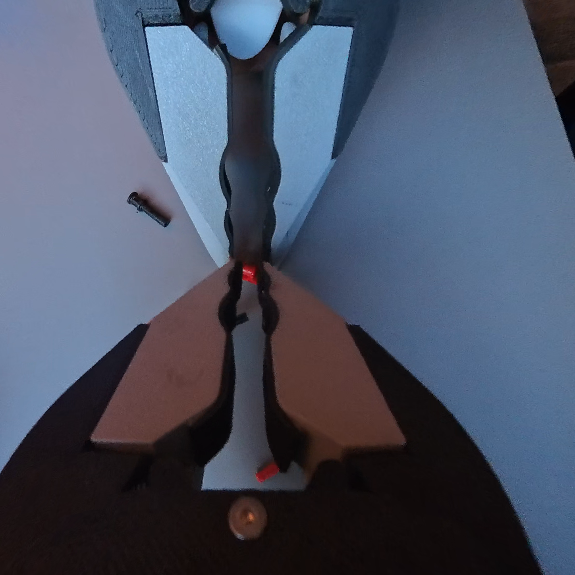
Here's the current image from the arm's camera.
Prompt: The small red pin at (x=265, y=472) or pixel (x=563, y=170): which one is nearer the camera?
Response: the small red pin at (x=265, y=472)

